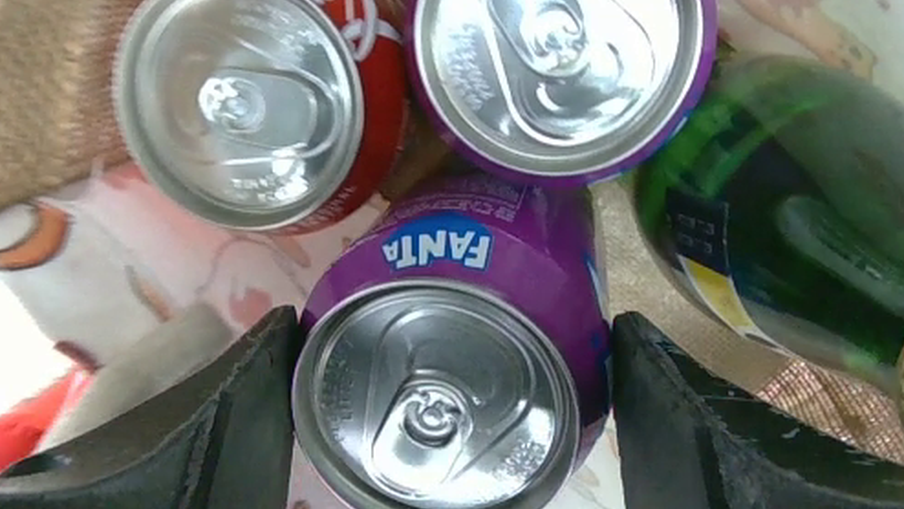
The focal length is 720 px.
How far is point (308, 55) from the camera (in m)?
0.143
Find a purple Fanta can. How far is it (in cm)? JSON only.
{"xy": [454, 383], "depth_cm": 13.1}
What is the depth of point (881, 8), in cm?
16.2
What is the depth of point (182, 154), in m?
0.151
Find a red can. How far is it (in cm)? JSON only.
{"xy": [262, 81], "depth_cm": 14.4}
